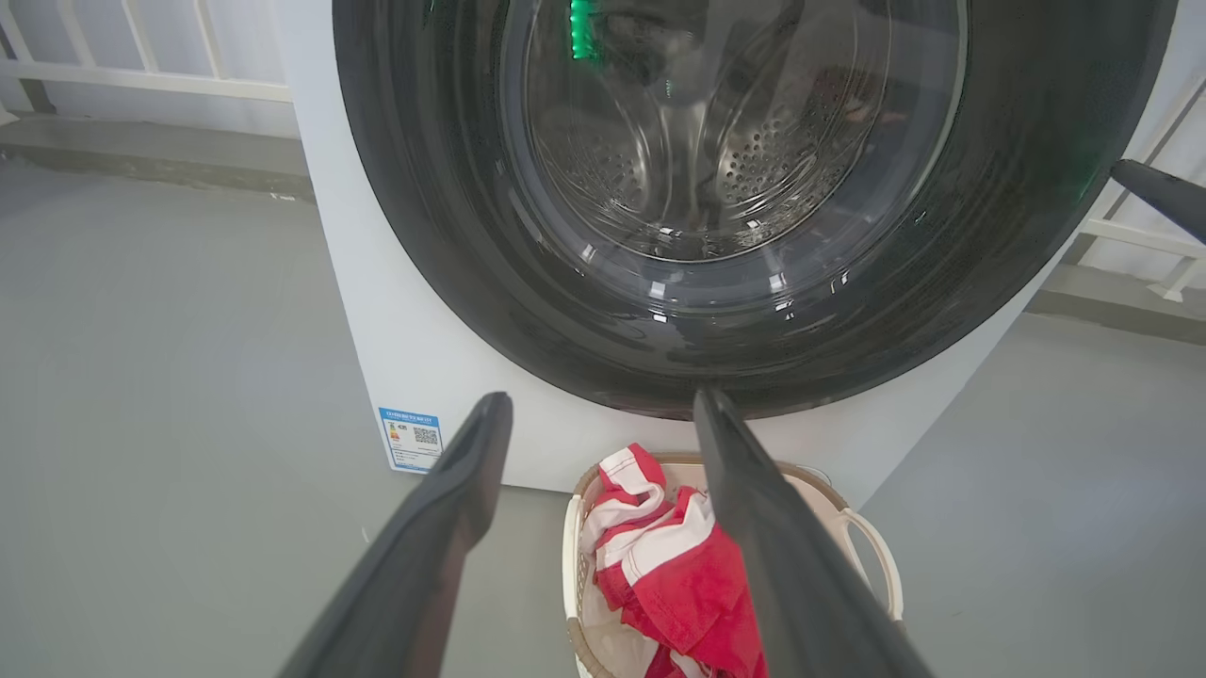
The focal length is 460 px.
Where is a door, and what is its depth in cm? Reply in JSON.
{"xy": [424, 187], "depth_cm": 32.5}
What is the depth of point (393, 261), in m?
0.397
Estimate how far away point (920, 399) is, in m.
0.440
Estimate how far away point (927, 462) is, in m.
0.712
